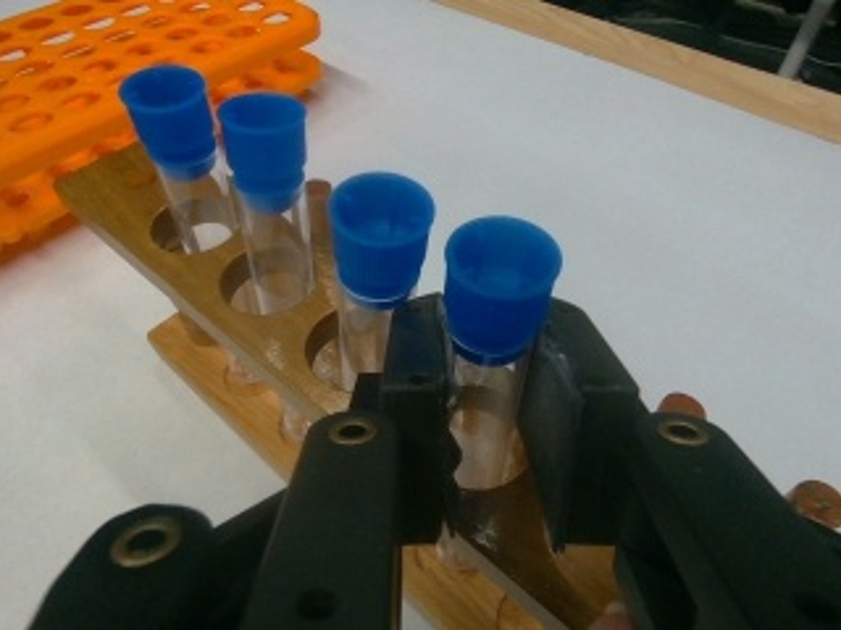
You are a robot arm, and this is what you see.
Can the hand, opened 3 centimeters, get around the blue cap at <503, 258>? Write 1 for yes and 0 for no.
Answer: 1
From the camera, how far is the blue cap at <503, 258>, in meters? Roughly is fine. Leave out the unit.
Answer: 0.07
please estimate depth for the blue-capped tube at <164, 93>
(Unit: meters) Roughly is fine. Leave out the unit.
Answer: 0.11
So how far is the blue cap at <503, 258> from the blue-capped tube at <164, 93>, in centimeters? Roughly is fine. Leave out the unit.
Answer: 9
